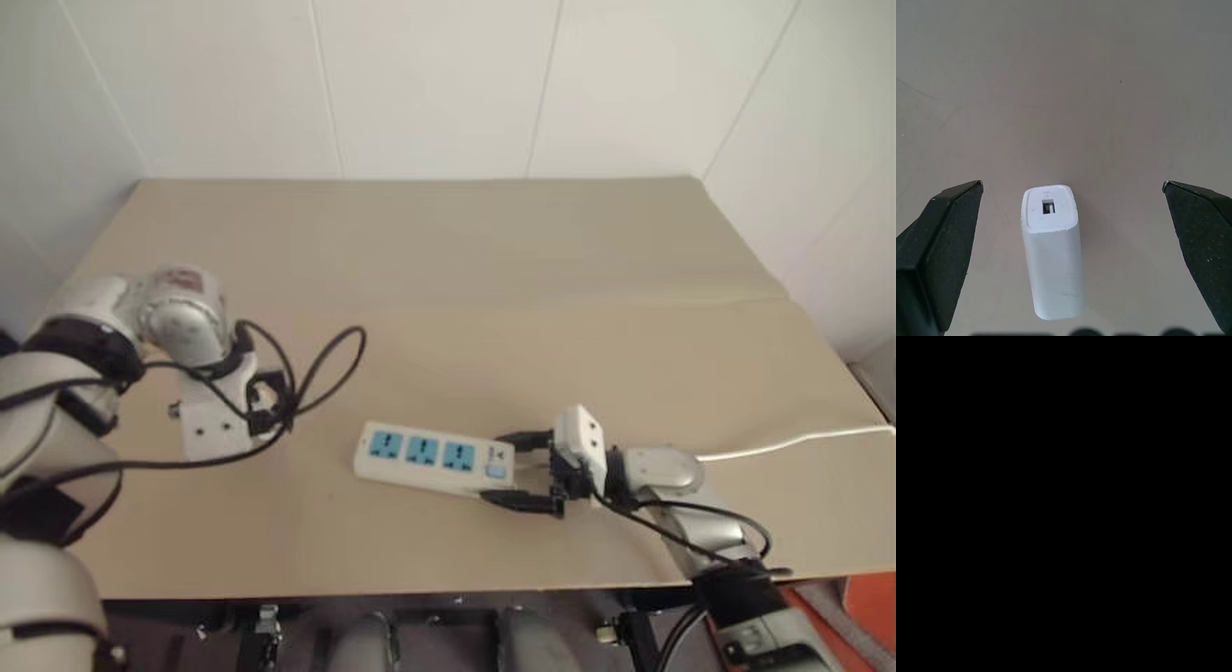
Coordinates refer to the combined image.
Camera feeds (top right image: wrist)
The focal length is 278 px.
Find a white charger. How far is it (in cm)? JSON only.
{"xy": [1053, 259], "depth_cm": 10.7}
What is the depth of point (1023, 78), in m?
0.120
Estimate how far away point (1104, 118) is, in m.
0.127
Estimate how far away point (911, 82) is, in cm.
11.8
